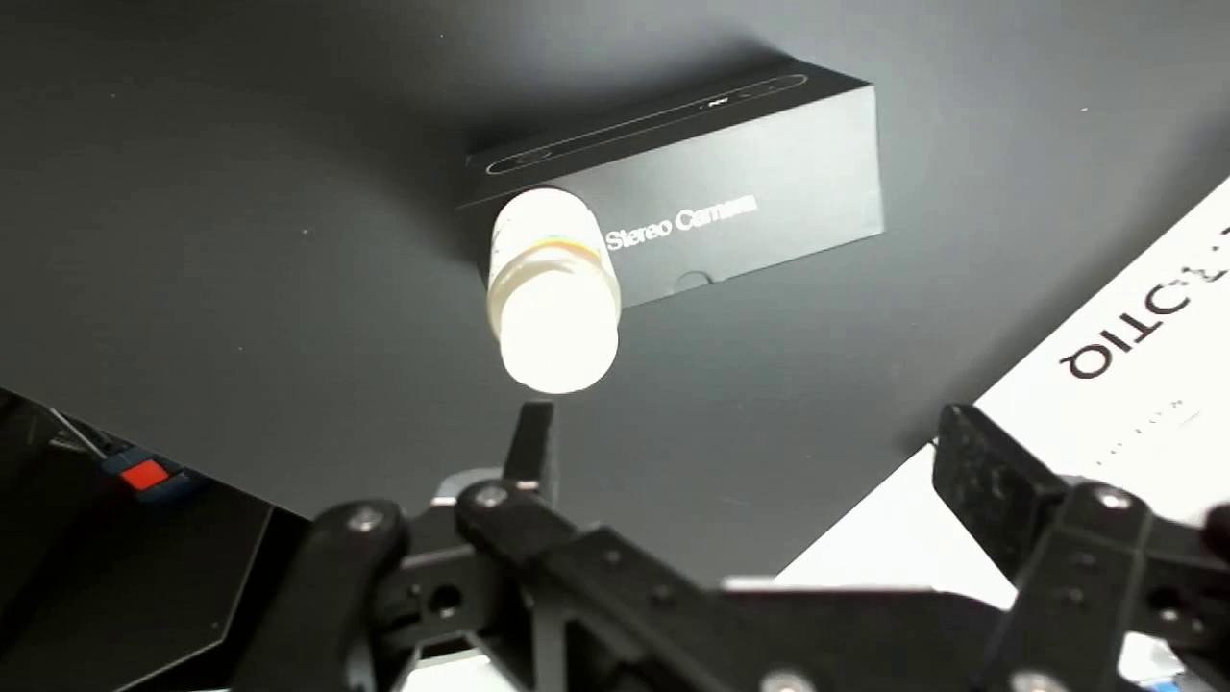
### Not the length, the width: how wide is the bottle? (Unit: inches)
1.9

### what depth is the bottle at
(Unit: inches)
9.8

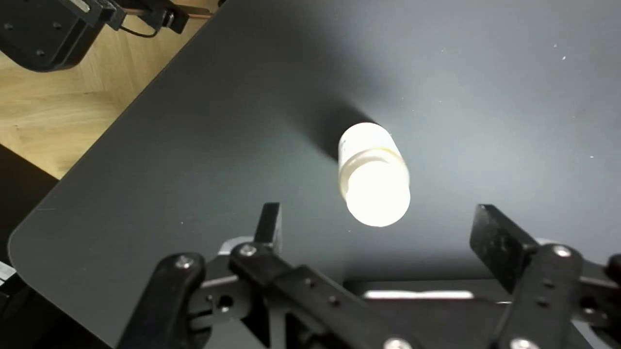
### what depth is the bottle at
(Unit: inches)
9.6

